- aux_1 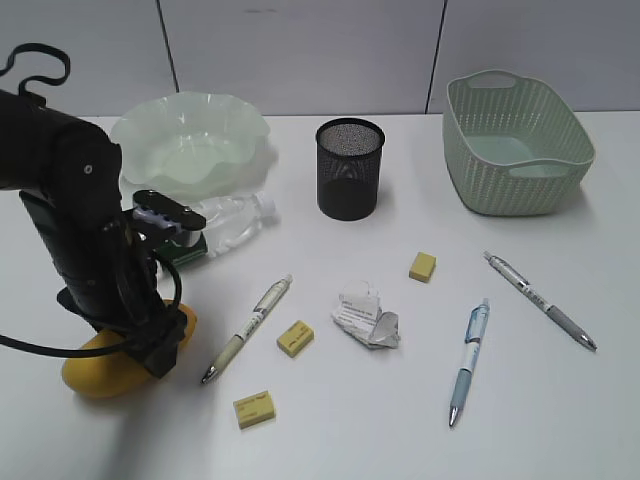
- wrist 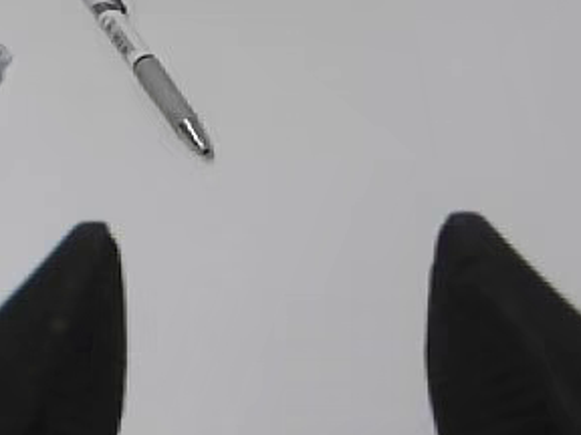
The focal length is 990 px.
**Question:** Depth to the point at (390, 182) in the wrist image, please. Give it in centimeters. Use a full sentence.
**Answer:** Relative to the camera, the point at (390, 182) in the wrist image sits at a depth of 39.4 cm.

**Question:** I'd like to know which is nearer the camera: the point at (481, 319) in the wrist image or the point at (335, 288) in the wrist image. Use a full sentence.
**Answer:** Of the point at (481, 319) in the wrist image and the point at (335, 288) in the wrist image, the shallower in depth is the point at (481, 319) in the wrist image.

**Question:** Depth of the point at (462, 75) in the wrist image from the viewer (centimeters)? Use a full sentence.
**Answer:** Along the camera's viewing axis, the point at (462, 75) in the wrist image is 42.1 cm out.

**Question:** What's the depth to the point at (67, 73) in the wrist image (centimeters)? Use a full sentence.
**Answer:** Measured from the camera, the point at (67, 73) in the wrist image is 42.4 cm away.

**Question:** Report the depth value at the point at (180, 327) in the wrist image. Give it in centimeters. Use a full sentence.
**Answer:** The scene depth at the point at (180, 327) in the wrist image is 36.5 cm.

